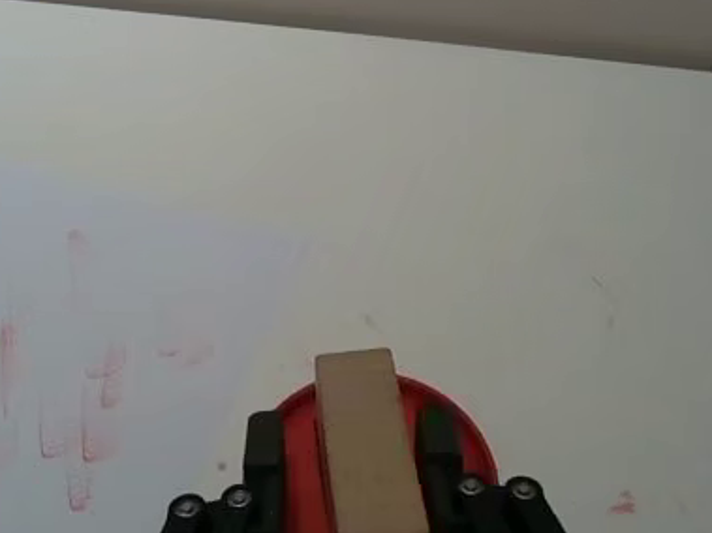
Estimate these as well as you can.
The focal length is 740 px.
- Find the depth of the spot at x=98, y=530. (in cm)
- It's about 19.7 centimeters away.
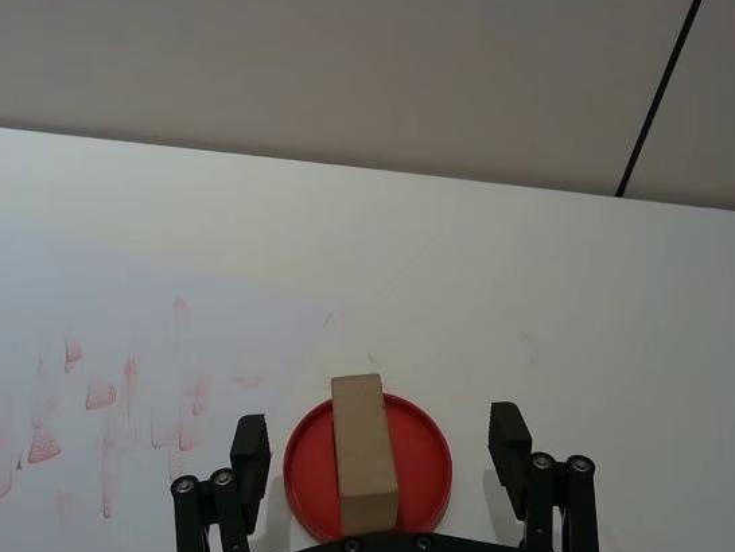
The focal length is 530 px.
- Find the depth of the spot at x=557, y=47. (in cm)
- It's about 30.3 centimeters away.
